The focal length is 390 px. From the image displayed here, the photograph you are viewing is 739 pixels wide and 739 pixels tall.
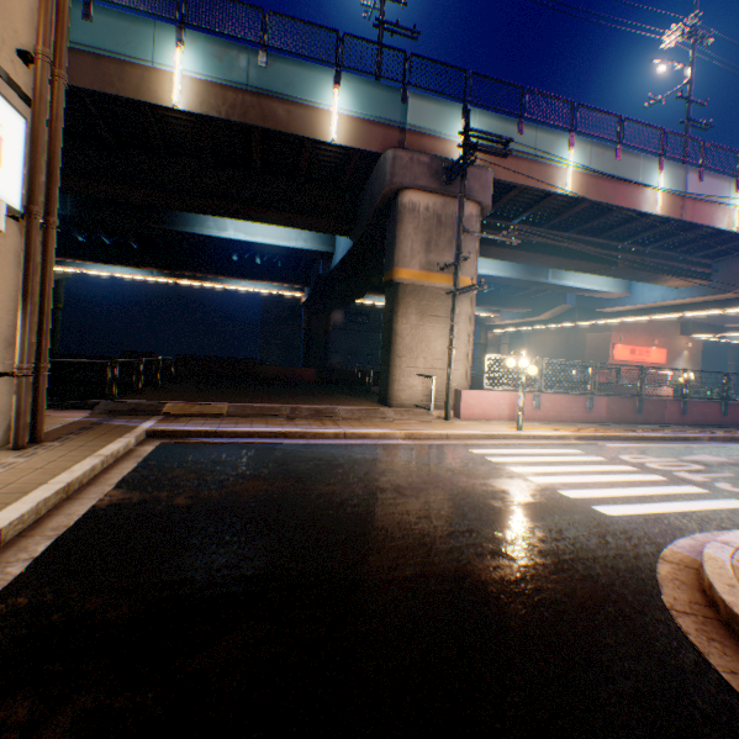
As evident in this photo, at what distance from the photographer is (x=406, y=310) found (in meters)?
14.0

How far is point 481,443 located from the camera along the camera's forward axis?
34.6 ft

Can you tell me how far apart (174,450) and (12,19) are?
7374 millimetres

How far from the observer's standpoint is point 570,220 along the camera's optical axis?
19.4 metres

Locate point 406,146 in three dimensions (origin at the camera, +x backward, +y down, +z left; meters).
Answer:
(-14.49, -8.33, -1.38)

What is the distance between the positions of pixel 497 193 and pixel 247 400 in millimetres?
13871

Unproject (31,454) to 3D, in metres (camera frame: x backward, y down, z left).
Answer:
(-6.30, 1.32, 5.29)

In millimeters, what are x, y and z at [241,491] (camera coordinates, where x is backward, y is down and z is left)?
(-5832, 1771, 1869)

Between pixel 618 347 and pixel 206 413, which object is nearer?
pixel 206 413

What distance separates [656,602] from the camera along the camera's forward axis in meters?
3.62

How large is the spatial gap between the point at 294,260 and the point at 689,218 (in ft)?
84.1

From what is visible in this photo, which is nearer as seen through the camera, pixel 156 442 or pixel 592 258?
pixel 156 442

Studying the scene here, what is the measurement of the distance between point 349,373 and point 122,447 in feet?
53.3

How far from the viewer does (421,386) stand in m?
14.3

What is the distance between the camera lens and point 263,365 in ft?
71.4

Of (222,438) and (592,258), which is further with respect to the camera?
(592,258)

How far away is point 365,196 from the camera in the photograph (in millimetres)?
16242

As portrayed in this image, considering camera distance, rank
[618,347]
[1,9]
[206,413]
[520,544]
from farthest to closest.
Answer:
[618,347], [206,413], [1,9], [520,544]

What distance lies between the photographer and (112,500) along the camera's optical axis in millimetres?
5234

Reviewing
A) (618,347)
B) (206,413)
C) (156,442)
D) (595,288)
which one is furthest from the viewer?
(618,347)

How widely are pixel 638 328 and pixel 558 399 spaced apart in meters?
32.2

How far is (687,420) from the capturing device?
15872mm

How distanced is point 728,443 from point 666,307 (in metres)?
18.2
